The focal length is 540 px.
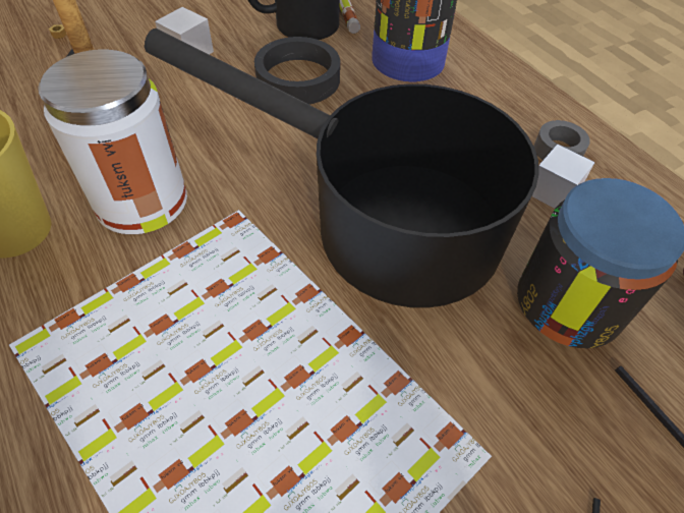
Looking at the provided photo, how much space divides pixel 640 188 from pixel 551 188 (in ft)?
0.406

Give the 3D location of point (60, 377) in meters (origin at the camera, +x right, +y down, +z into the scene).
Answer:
(-0.206, 0.088, 0.400)

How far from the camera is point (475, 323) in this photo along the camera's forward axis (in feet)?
1.426

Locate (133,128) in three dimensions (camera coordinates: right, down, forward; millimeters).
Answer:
(-151, -93, 398)

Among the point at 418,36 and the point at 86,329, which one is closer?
the point at 86,329

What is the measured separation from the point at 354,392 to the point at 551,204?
10.47 inches

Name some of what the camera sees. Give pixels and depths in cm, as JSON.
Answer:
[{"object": "cube", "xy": [560, 175], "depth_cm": 48.5}]

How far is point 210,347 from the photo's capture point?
0.417 metres

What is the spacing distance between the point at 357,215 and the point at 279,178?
0.173 m

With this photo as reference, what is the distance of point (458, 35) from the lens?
68.8 cm

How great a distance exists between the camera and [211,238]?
481 mm

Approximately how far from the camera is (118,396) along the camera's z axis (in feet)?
1.286

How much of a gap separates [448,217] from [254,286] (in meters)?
0.186

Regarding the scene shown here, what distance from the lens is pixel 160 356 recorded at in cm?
41.1

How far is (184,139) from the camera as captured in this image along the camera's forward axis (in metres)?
0.558

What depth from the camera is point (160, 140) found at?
1.405 feet

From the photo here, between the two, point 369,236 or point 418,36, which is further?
point 418,36
